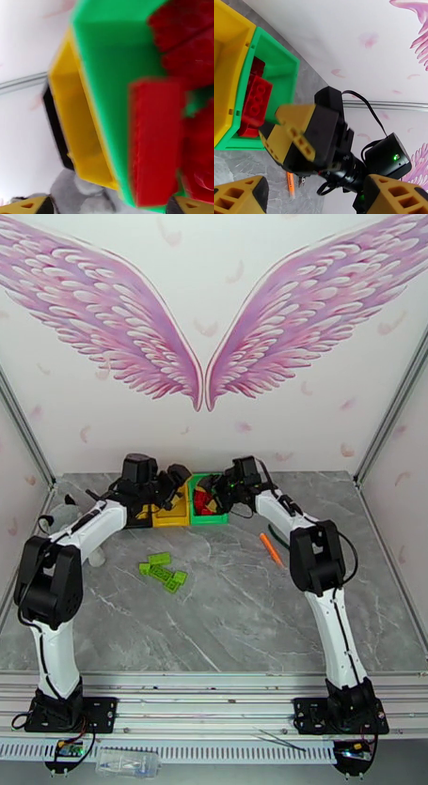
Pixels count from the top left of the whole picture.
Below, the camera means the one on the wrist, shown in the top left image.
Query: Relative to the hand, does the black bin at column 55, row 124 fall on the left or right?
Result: left
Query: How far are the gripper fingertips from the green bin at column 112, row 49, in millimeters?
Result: 100 mm
